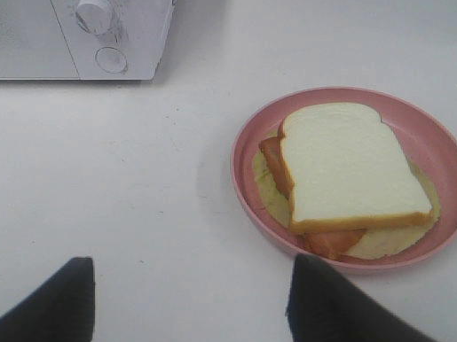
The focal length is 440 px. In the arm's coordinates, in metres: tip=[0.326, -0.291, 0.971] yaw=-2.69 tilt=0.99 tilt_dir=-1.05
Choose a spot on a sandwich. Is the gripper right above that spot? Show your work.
Sandwich: at (352, 167)
Going straight down, the gripper lands: below the image
Error right in the image ≈ 0.122 m
Error up in the image ≈ 0.176 m
Image right, in the arm's axes = (cos(yaw), sin(yaw)) = (cos(-2.69), sin(-2.69)) = (-0.900, -0.436)
Image up, in the arm's axes = (-sin(yaw), cos(yaw)) = (0.436, -0.900)
Move = error right × image right + error up × image up = 0.122 × (-0.900, -0.436) + 0.176 × (0.436, -0.900) = (-0.033, -0.212) m
New position = tip + move = (0.326, -0.291) + (-0.033, -0.212) = (0.293, -0.503) m
Distance to move = √((-0.033)² + (-0.212)²) = 0.215 m
Lined up (within 0.02 m)? 0.215 ≥ 0.02, so no
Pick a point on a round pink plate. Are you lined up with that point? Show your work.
Round pink plate: at (256, 199)
Going straight down, the gripper lands: below the image
Error right in the image ≈ 0.042 m
Error up in the image ≈ 0.172 m
Image right, in the arm's axes = (cos(yaw), sin(yaw)) = (cos(-2.69), sin(-2.69)) = (-0.900, -0.436)
Image up, in the arm's axes = (-sin(yaw), cos(yaw)) = (0.436, -0.900)
Move = error right × image right + error up × image up = 0.042 × (-0.900, -0.436) + 0.172 × (0.436, -0.900) = (0.037, -0.173) m
New position = tip + move = (0.326, -0.291) + (0.037, -0.173) = (0.363, -0.464) m
Distance to move = √(0.037² + (-0.173)²) = 0.177 m
Lined up (within 0.02 m)? 0.177 ≥ 0.02, so no
